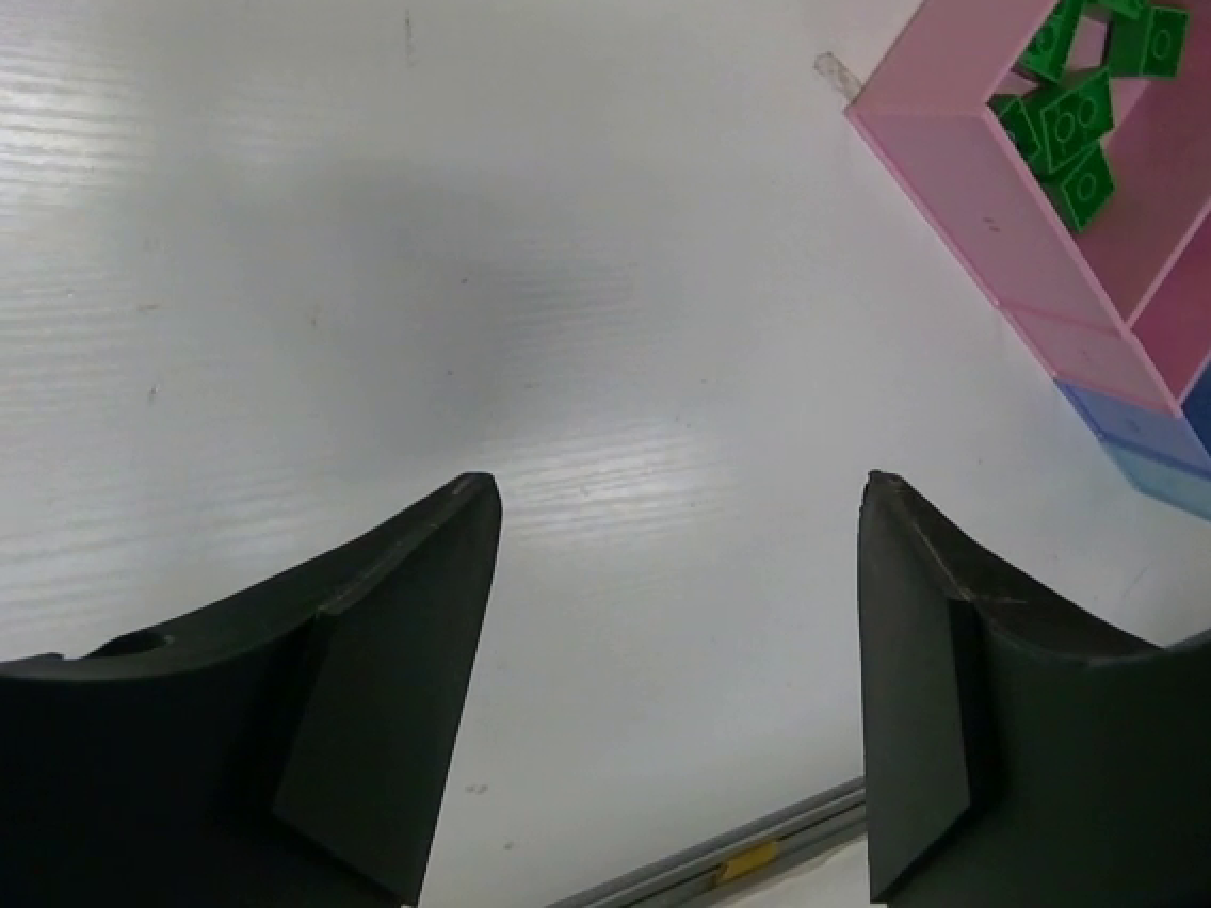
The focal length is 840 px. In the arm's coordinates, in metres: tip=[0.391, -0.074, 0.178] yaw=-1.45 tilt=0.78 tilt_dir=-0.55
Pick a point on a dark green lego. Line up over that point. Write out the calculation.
Dark green lego: pixel (1143, 45)
Going straight down, the gripper lands at: (414, 328)
Error right in the image: about 0.344 m
Error up in the image: about 0.108 m
Image right, in the arm's axes = (cos(yaw), sin(yaw)) = (cos(-1.45), sin(-1.45)) = (0.121, -0.993)
Image up, in the arm's axes = (-sin(yaw), cos(yaw)) = (0.993, 0.121)
Move = error right * image right + error up * image up = 0.344 * (0.121, -0.993) + 0.108 * (0.993, 0.121) = (0.149, -0.329) m
Goal = tip + move = (0.391, -0.074) + (0.149, -0.329) = (0.540, -0.403) m
Length of the move = sqrt(0.149^2 + (-0.329)^2) = 0.361 m
Lined up before the move (within 0.02 m)? 0.361 >= 0.02, so no
